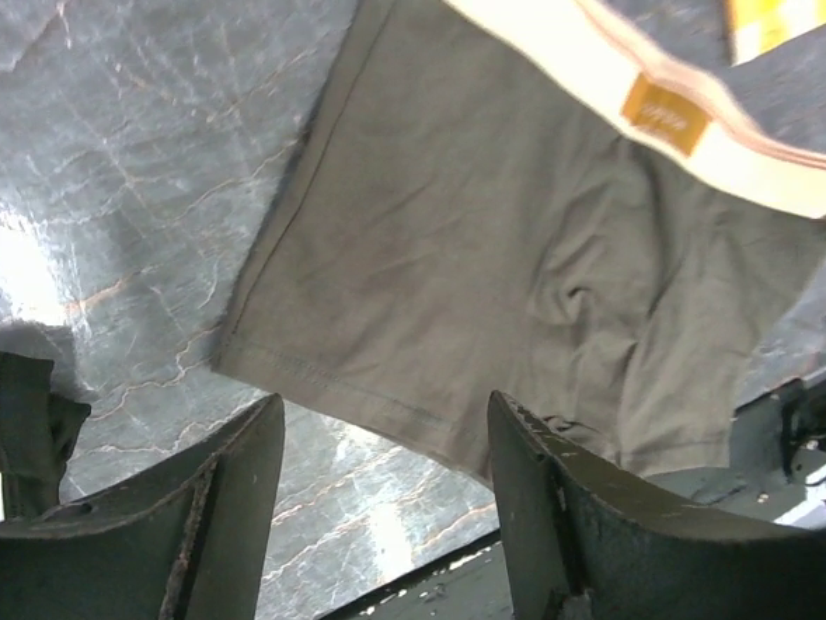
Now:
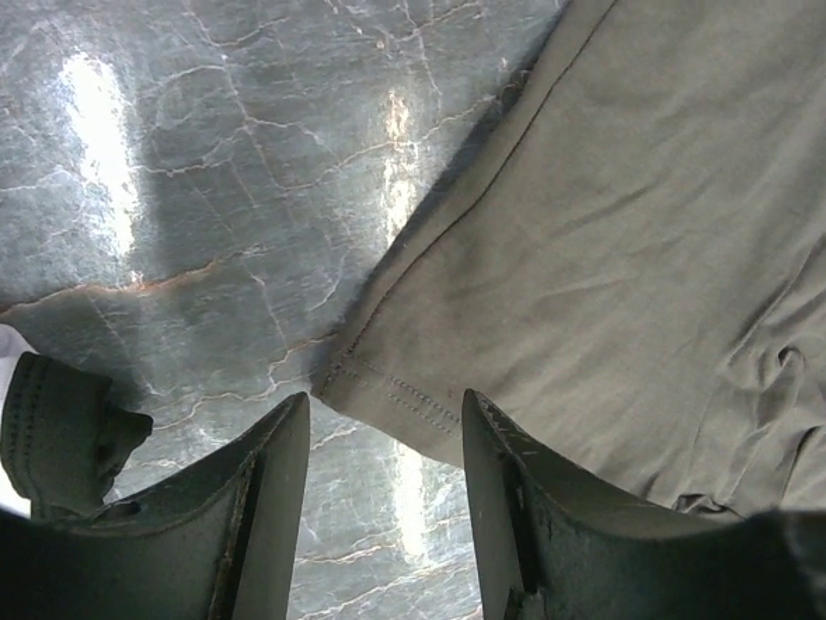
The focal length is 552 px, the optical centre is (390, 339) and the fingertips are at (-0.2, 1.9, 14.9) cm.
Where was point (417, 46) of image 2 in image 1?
[235, 117]
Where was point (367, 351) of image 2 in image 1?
[246, 329]
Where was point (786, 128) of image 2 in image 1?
[509, 132]
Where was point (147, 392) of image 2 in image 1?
[85, 389]
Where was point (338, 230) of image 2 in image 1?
[207, 246]
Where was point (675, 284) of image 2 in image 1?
[471, 251]
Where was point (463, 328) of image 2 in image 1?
[316, 304]
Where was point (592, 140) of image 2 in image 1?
[373, 158]
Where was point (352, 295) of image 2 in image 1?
[228, 292]
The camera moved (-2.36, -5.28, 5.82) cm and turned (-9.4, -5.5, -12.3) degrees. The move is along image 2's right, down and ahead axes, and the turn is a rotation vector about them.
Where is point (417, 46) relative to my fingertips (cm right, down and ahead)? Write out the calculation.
Match in image 1: (235, 117)
Lens distortion: small
Corrected for the turn = (235, 117) rotated by (9.4, 5.5, 12.3) degrees = (343, -16)
Shift in x = 343 − 417 = -74 px
Pixels from centre = 343 − 390 = -47 px
Depth = (focal length × move right − pixels from centre × move ahead) ÷ shift = (552 × (-2.36) − (-47) × 5.82) ÷ (-74) = (-1302.72 − (-273.54)) ÷ (-74) = -1029.18 ÷ (-74) = 13.9 cm
Right of the camera = (x − centre x) × depth ÷ focal length = (417 − 390) × 13.9 ÷ 552 = 0.7 cm
Down from the camera = (y − centre y) × depth ÷ focal length = (46 − 339) × 13.9 ÷ 552 = -7.4 cm
From the fingertips = (right, down, depth) − fingertips = (0.7, -7.4, 13.9) − (-0.2, 1.9, 14.9) = (0.9, -9.3, -1.0) cm
Between the fingers? no
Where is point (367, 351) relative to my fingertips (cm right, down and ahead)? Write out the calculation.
Match in image 1: (246, 329)
Lens distortion: small
Corrected for the turn = (246, 329) rotated by (9.4, 5.5, 12.3) degrees = (314, 214)
Shift in y = 214 − 351 = -137 px
Pixels from centre = 214 − 339 = -125 px
Depth = (focal length × move down − pixels from centre × move ahead) ÷ shift = (552 × (-5.28) − (-125) × 5.82) ÷ (-137) = (-2914.56 − (-727.5)) ÷ (-137) = -2187.06 ÷ (-137) = 16.0 cm
Right of the camera = (x − centre x) × depth ÷ focal length = (367 − 390) × 16.0 ÷ 552 = -0.7 cm
Down from the camera = (y − centre y) × depth ÷ focal length = (351 − 339) × 16.0 ÷ 552 = 0.3 cm
From the fingertips = (right, down, depth) − fingertips = (-0.7, 0.3, 16.0) − (-0.2, 1.9, 14.9) = (-0.5, -1.6, 1.1) cm
Between the fingers? no
